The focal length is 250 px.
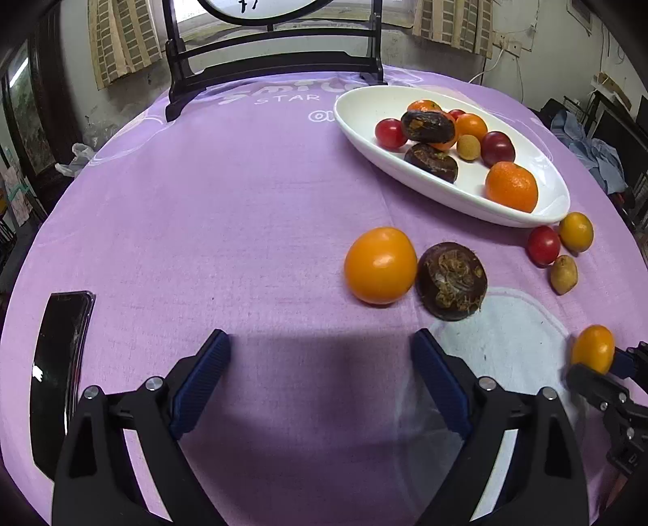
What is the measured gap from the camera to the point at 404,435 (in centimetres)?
8.9

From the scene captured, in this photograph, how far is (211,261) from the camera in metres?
0.141

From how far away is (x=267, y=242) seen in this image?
0.148m

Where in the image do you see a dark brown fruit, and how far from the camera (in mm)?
(450,281), 111 mm

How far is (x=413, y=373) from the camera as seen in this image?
0.106 metres

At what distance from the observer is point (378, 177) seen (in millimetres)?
182

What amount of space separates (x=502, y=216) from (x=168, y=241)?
22.0 cm

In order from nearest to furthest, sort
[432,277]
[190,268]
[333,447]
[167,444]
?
[167,444]
[333,447]
[432,277]
[190,268]

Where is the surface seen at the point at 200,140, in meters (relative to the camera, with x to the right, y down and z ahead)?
(-0.134, -0.141, 0.228)

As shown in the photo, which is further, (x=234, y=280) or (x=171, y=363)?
(x=234, y=280)

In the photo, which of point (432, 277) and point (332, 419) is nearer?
point (332, 419)

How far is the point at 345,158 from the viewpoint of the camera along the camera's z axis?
0.645 ft

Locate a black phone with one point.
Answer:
[60,363]

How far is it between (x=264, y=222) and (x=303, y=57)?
35.4 centimetres

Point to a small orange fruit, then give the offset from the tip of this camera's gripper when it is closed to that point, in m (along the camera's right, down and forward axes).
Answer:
[380, 265], offset (0.027, -0.035, -0.023)

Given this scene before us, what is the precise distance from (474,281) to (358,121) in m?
0.193

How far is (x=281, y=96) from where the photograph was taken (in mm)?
285

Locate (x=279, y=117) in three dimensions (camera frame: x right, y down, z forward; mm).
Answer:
(-47, -173, 247)

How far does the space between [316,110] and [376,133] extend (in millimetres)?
108

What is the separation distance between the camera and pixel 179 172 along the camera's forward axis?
19.5 cm
